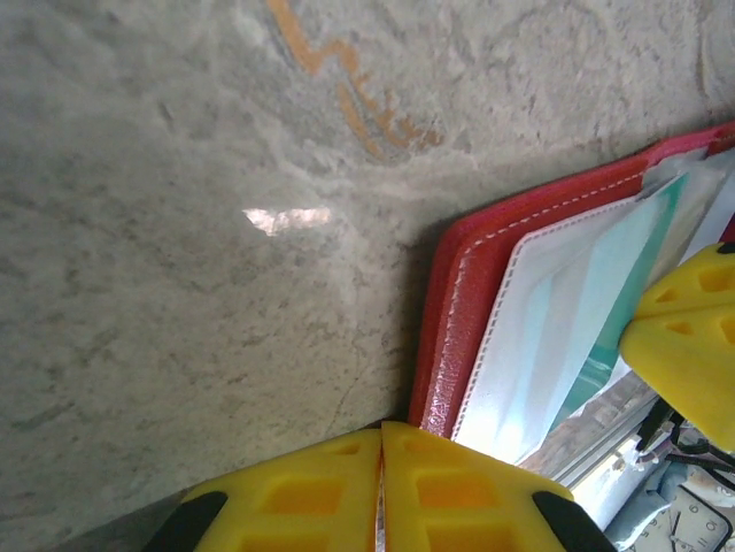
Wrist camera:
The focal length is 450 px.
camera depth of pixel 226,414: 6.2 centimetres
pixel 563,470 depth value: 24.8 centimetres
measured distance pixel 563,470 to pixel 394,283: 23.0 centimetres
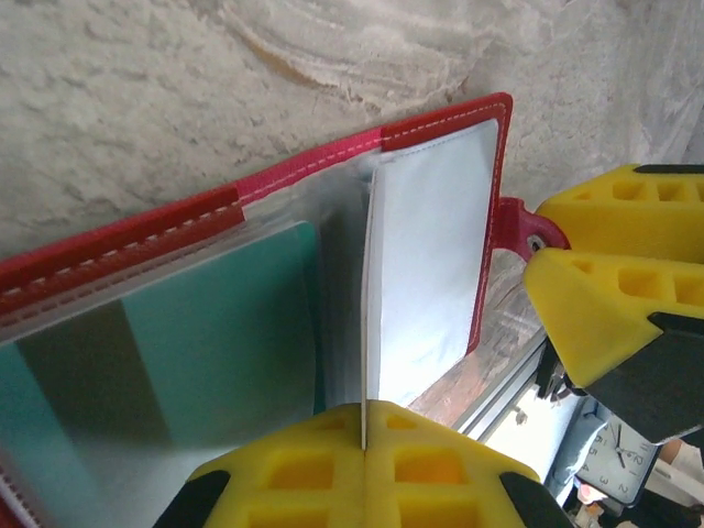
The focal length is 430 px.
camera depth of pixel 213,175: 7.5 centimetres
pixel 537,373 depth value: 34.5 centimetres
measured distance pixel 537,373 to pixel 521,442: 9.6 centimetres
